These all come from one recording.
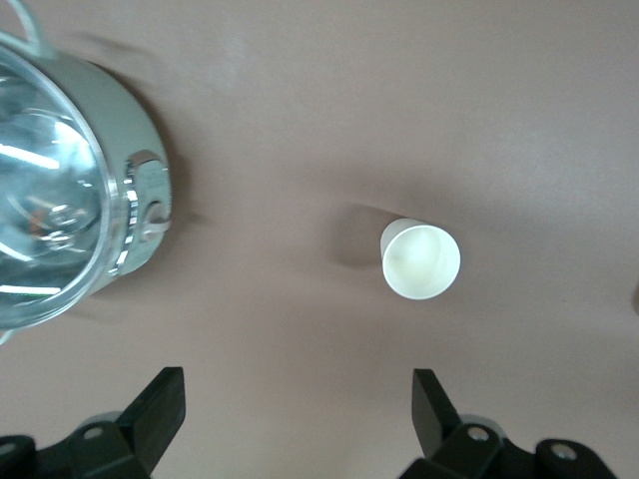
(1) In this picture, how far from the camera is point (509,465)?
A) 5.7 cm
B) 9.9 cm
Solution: B
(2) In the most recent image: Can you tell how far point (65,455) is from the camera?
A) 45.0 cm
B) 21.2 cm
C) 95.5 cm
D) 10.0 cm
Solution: D
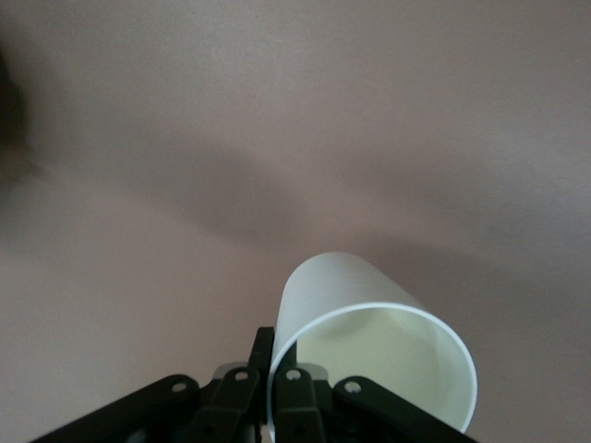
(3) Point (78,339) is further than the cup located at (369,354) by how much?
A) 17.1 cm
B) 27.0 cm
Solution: A
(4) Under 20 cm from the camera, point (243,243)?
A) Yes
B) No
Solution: B
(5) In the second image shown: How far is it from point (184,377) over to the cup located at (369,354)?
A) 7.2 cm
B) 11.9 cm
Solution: B
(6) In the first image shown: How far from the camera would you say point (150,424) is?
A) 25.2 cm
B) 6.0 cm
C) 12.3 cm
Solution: C
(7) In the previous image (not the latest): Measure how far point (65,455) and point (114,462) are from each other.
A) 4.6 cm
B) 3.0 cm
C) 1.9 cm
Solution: C
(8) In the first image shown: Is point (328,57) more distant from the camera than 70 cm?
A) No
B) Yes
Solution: A
